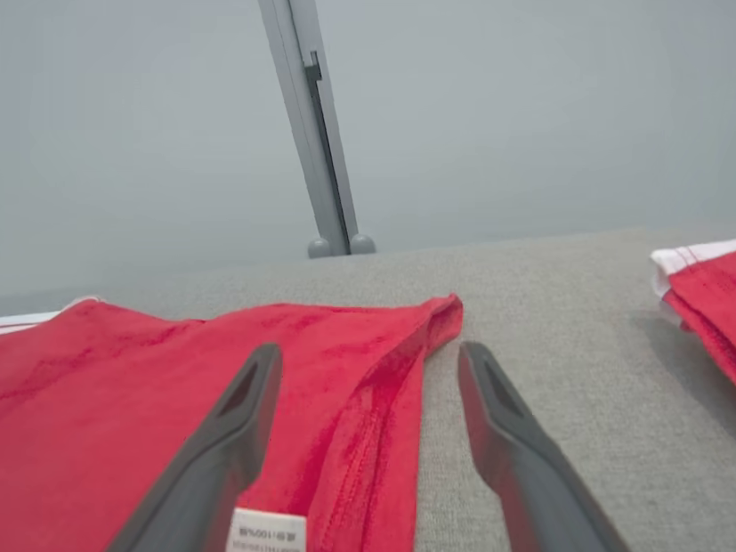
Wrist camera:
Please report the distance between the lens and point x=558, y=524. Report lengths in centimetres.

Point x=558, y=524 sits about 6.0cm away.

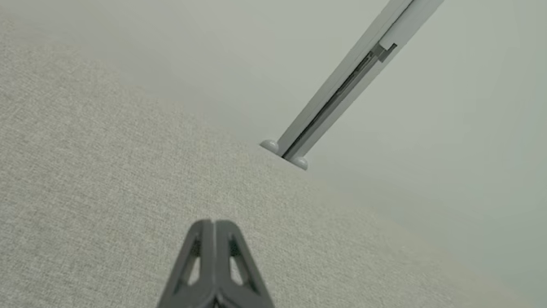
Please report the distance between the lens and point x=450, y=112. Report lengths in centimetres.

Point x=450, y=112 sits about 81.1cm away.

